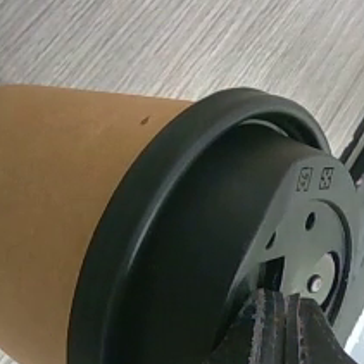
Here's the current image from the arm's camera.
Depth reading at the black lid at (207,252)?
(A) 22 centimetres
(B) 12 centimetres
B
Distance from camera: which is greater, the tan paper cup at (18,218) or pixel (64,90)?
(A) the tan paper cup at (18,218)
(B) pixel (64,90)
B
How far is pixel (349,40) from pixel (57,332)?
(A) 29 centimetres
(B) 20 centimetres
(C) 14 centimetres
A
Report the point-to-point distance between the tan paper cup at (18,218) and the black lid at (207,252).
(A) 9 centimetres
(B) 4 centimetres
B
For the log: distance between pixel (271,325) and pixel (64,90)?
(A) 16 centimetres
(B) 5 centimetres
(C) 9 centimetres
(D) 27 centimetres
C
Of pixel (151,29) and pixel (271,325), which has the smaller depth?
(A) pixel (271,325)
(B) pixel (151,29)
A
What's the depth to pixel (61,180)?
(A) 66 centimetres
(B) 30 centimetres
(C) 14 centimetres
C
